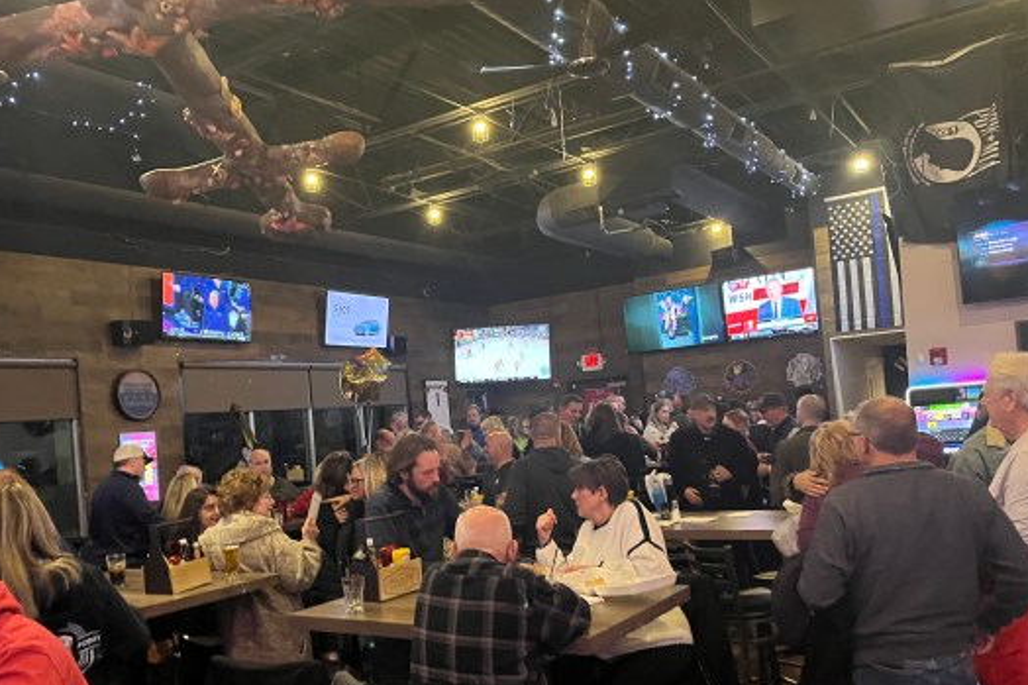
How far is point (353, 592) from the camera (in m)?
3.52
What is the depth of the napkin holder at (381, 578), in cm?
363.9
